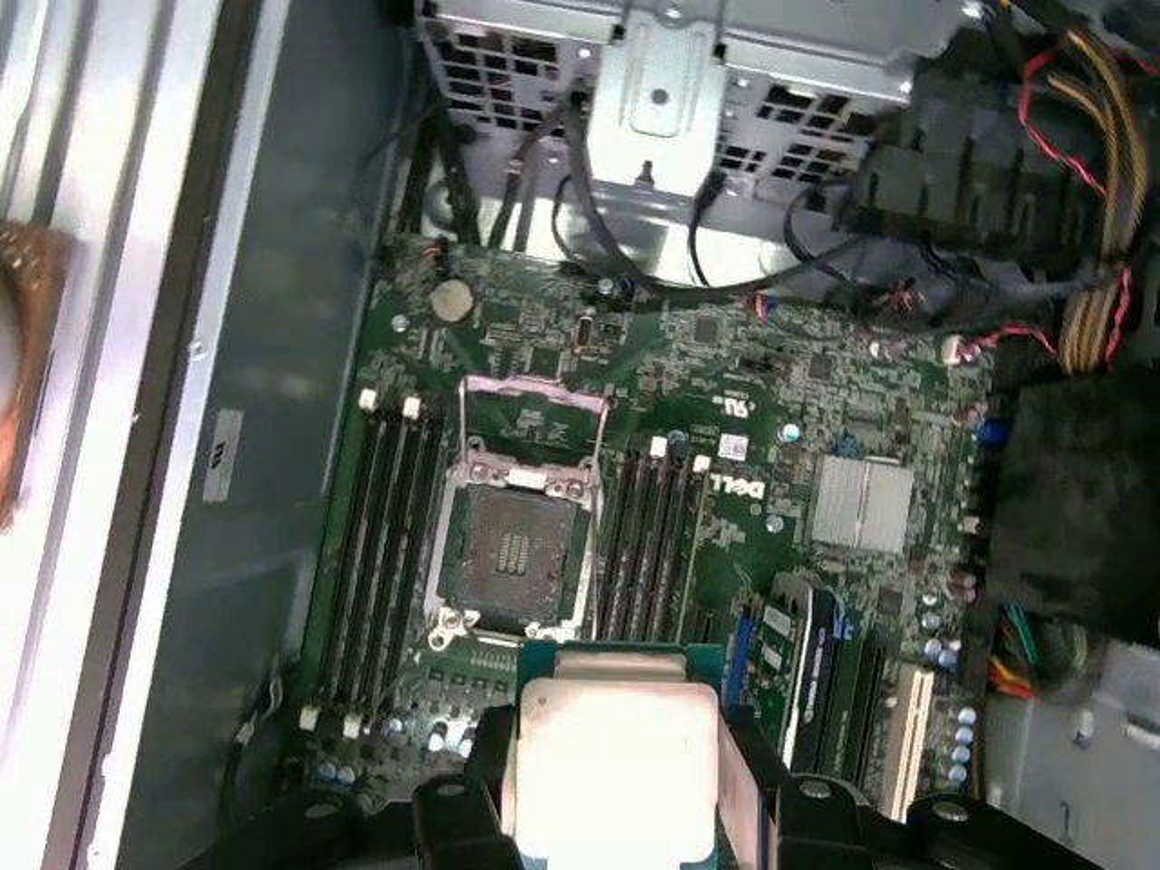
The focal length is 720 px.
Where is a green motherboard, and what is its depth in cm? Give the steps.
Location: (570, 463)
Edges: (331, 514), (961, 610)
Span in pixels = sqrt((961 - 331)^2 + (610 - 514)^2) = 637 px
Physical span: about 30.7 cm
Distance = focal length * physical span / span in pixels = 720 * 30.7 / 637 = 34.7 cm
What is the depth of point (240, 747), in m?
0.291
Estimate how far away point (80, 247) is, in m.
0.369
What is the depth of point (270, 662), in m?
0.323
